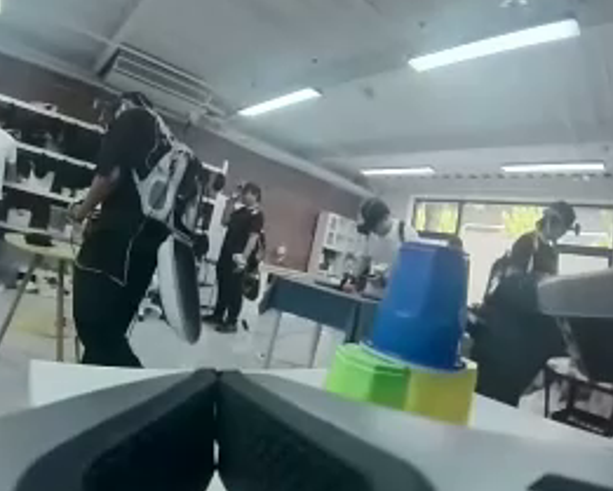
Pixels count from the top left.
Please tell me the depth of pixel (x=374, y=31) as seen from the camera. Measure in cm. Roughly 274.6 centimetres
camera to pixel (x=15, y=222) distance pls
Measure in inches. Roughly 108.7 inches
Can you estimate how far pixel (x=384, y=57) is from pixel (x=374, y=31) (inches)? Roughly 14.2 inches
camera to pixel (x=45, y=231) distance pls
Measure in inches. Roughly 117.7 inches
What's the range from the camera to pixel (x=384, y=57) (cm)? Roughly 307.4 centimetres
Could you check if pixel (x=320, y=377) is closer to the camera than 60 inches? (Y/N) Y
